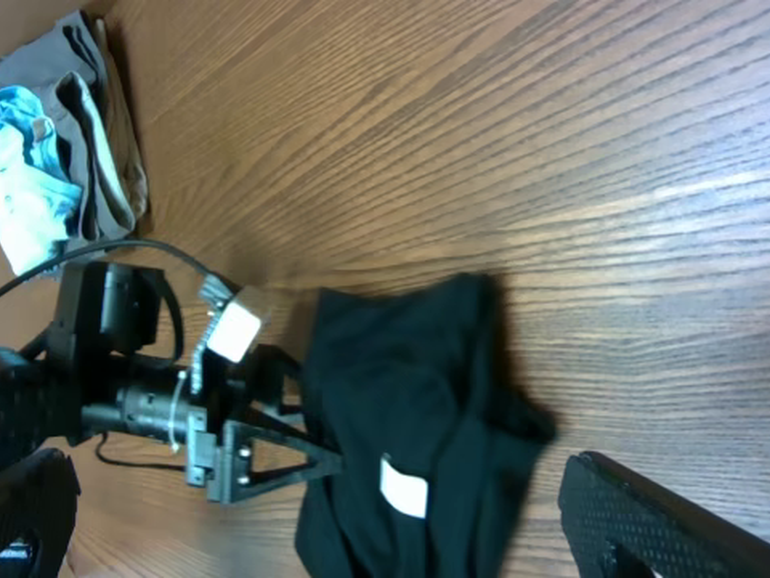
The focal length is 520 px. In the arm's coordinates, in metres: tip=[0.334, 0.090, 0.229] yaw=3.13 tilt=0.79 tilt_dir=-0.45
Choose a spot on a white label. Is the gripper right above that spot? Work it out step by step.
White label: pixel (403, 488)
Going straight down, the gripper lands at: (633, 313)
Gap right in the image: about -0.120 m
Gap up in the image: about -0.129 m
Image right, in the arm's axes = (cos(yaw), sin(yaw)) = (cos(3.13), sin(3.13)) = (-1.000, 0.012)
Image up, in the arm's axes = (-sin(yaw), cos(yaw)) = (-0.012, -1.000)
Move = gap right * image right + gap up * image up = -0.120 * (-1.000, 0.012) + (-0.129) * (-0.012, -1.000) = (0.122, 0.128) m
New position = tip + move = (0.334, 0.090) + (0.122, 0.128) = (0.456, 0.218) m
Length of the move = sqrt(0.122^2 + 0.128^2) = 0.177 m
Lined up (within 0.02 m)? 0.177 >= 0.02, so no
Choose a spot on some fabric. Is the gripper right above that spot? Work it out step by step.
Fabric: pixel (413, 402)
Going straight down, the gripper lands at: (633, 313)
Gap right in the image: about -0.117 m
Gap up in the image: about -0.070 m
Image right, in the arm's axes = (cos(yaw), sin(yaw)) = (cos(3.13), sin(3.13)) = (-1.000, 0.012)
Image up, in the arm's axes = (-sin(yaw), cos(yaw)) = (-0.012, -1.000)
Move = gap right * image right + gap up * image up = -0.117 * (-1.000, 0.012) + (-0.070) * (-0.012, -1.000) = (0.118, 0.069) m
New position = tip + move = (0.334, 0.090) + (0.118, 0.069) = (0.452, 0.159) m
Length of the move = sqrt(0.118^2 + 0.069^2) = 0.137 m
Lined up (within 0.02 m)? 0.137 >= 0.02, so no
